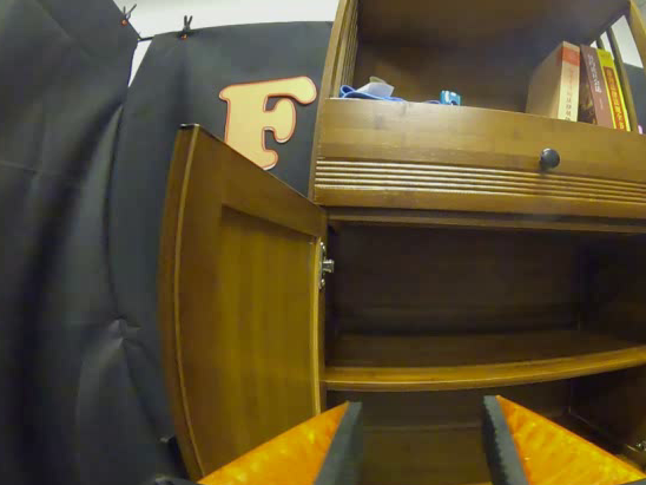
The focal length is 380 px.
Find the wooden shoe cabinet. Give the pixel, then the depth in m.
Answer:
(490,168), 0.406 m

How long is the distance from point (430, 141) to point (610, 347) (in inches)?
19.11

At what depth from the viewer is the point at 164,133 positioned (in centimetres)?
97.6

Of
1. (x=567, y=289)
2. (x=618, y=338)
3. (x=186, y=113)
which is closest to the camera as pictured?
(x=618, y=338)

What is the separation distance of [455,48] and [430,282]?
0.648 meters

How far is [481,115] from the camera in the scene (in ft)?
1.365

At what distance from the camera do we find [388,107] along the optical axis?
0.432 meters

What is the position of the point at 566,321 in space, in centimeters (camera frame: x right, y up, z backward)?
(54.5, -21.6, -71.4)

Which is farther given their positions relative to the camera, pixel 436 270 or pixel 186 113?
pixel 186 113

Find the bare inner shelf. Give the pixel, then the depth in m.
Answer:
[490,356], 0.507 m

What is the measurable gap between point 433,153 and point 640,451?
2.289 feet

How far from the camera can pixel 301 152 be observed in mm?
931

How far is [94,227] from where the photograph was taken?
849mm

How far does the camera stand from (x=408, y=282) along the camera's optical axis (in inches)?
29.50

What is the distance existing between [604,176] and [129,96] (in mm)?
1188

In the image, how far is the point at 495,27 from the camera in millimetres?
660

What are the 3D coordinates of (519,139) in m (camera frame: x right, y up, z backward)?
(0.239, 0.148, -0.406)

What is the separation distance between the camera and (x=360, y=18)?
0.735 metres

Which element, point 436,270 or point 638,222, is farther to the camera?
point 436,270

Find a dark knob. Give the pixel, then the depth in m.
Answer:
(548, 157), 0.385 m
